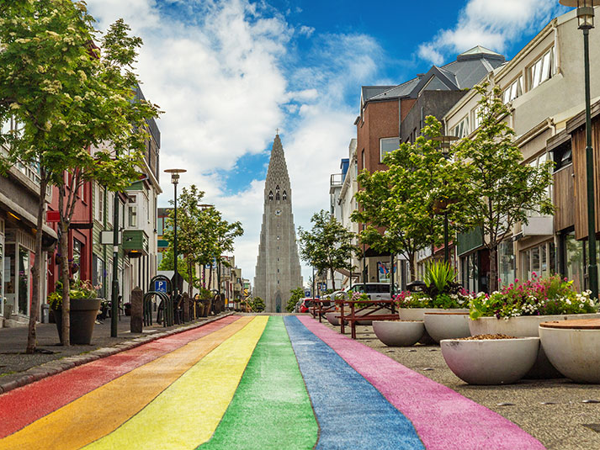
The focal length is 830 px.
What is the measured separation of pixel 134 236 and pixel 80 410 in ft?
148

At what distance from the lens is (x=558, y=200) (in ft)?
96.9

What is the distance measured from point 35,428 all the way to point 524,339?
5.14m

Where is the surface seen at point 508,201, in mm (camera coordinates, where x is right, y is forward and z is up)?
(6527, 25884, 737)

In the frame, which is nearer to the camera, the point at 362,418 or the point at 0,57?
the point at 362,418

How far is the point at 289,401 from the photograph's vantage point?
816cm

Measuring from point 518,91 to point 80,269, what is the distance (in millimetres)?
22396

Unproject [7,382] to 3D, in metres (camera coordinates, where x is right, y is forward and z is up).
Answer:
(-3.31, 9.38, -1.78)

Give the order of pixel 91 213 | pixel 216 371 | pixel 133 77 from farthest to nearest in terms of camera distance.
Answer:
1. pixel 91 213
2. pixel 133 77
3. pixel 216 371

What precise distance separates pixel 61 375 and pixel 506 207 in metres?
17.9

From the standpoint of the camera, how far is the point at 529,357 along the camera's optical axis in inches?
357

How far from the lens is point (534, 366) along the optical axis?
31.2 feet

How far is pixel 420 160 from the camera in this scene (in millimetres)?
32433

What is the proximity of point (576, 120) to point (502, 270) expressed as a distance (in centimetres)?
1309

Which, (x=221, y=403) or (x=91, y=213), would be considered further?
(x=91, y=213)

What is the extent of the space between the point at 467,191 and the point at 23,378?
58.3ft

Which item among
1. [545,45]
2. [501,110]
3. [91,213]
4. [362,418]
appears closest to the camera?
[362,418]

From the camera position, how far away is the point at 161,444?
589cm

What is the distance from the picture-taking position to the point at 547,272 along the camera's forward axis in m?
31.0

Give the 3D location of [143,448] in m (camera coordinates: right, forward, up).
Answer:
(-1.09, 5.76, -1.56)

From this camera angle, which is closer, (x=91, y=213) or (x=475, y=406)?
(x=475, y=406)

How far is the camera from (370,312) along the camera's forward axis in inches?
859

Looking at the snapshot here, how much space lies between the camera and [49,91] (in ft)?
37.0
